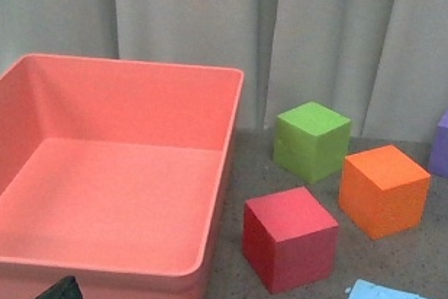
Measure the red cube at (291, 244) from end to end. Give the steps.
Physical size ≈ 8.3 cm
Opposite edges: (279, 192), (301, 285)
Size in pixels = sqrt((301 - 279)^2 + (285 - 192)^2) = 96 px
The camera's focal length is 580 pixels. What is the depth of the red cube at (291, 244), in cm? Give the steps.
Distance from the camera = focal length * physical size / size in pixels = 580 * 8.3 / 96 = 50.1 cm
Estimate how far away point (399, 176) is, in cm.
54.6
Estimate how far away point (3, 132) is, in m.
0.578
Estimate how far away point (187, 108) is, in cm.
64.5
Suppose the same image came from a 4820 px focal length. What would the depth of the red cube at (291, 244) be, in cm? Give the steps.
Distance from the camera = focal length * physical size / size in pixels = 4820 * 8.3 / 96 = 416.7 cm
